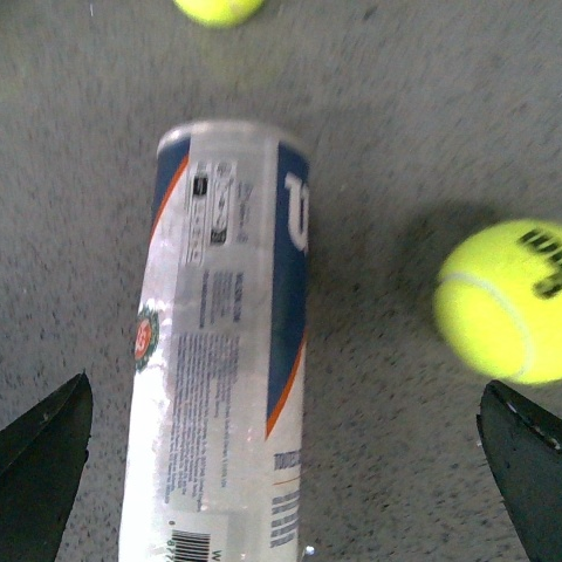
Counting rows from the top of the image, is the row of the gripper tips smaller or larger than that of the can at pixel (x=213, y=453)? The row number is smaller for the gripper tips.
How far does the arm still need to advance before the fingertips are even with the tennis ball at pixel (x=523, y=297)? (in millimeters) I'd say 71 millimeters.
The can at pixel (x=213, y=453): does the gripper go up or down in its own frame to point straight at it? You'd move down.
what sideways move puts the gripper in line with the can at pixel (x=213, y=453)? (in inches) My estimate is 0.7 inches to the left.
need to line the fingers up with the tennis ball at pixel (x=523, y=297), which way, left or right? Right, judging by the image.
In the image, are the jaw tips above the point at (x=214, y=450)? Yes.
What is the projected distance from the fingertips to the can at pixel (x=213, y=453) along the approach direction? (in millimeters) 46 millimeters more.
